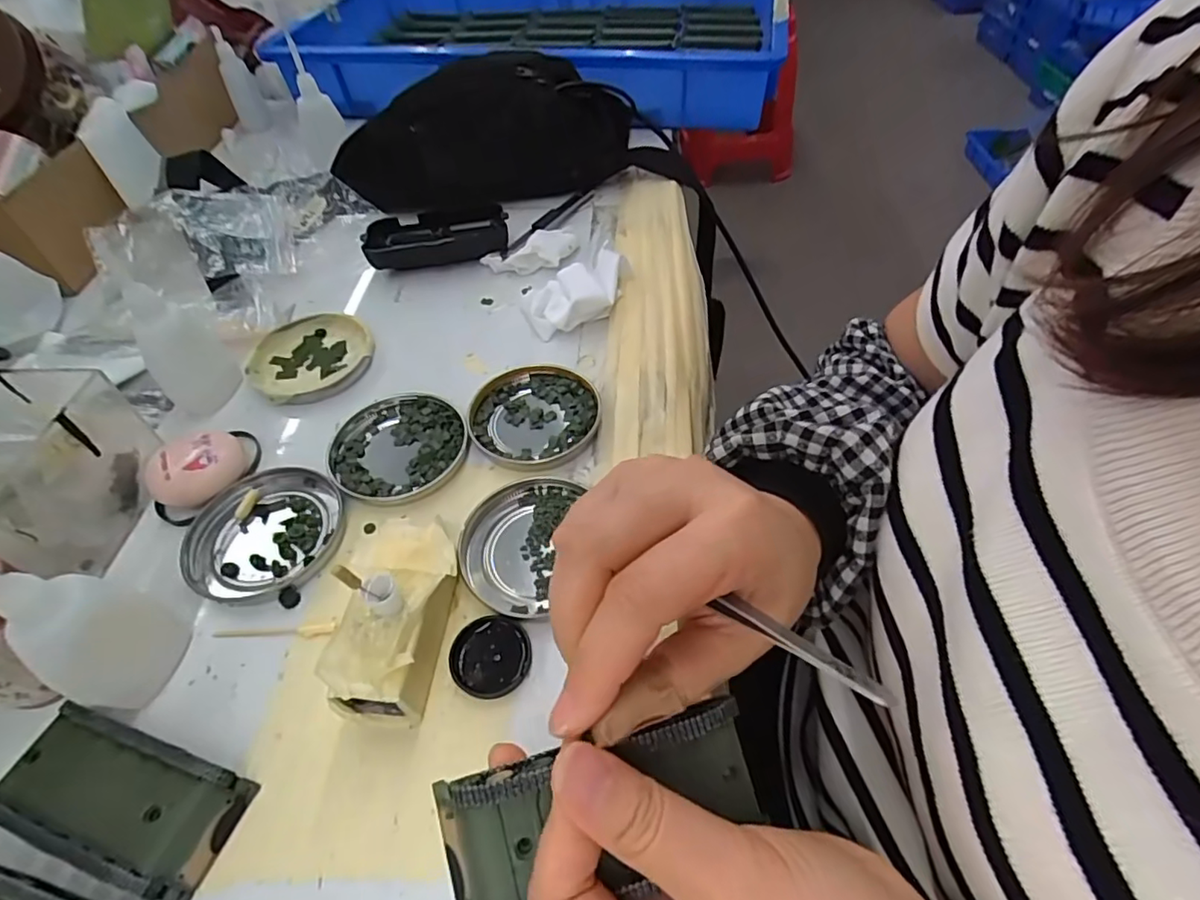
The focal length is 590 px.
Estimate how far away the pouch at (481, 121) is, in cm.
51.9
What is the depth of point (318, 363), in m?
0.393
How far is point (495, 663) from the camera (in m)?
0.262
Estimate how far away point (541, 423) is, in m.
0.350
